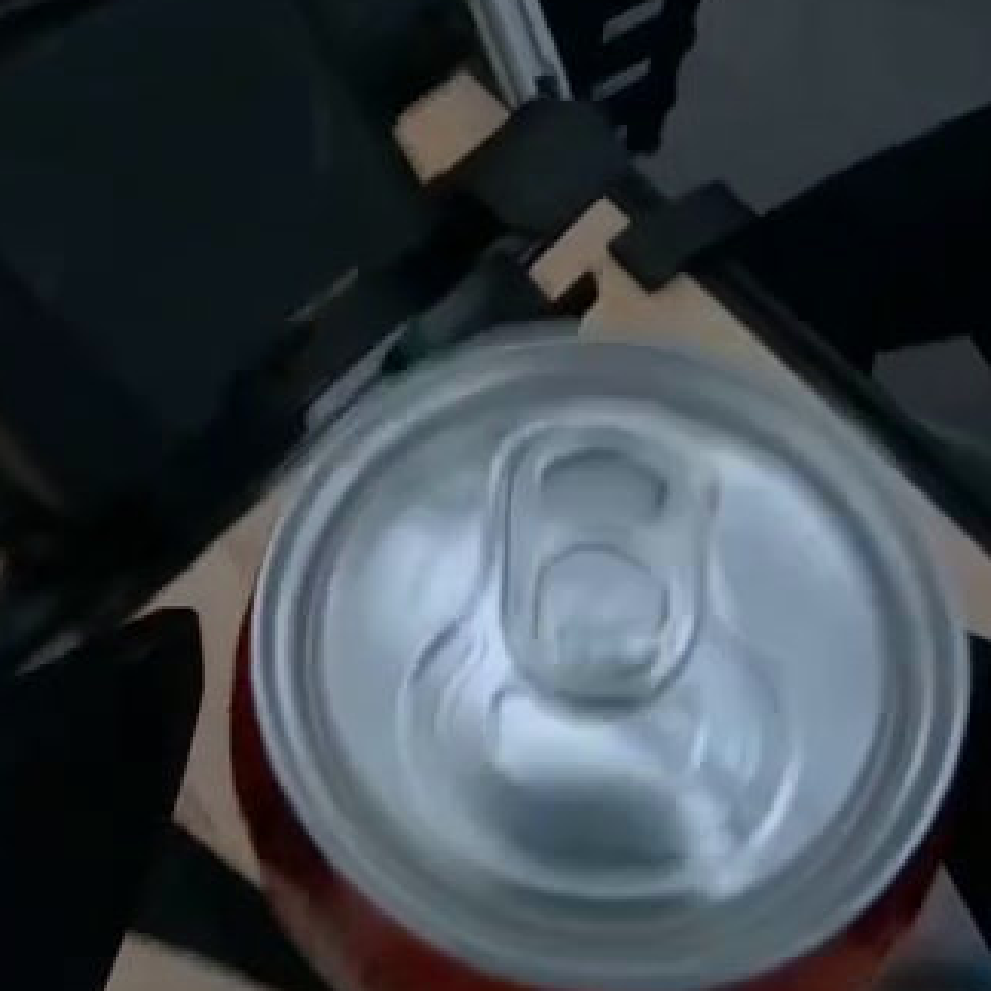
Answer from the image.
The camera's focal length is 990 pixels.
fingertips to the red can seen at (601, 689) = 3.1 centimeters
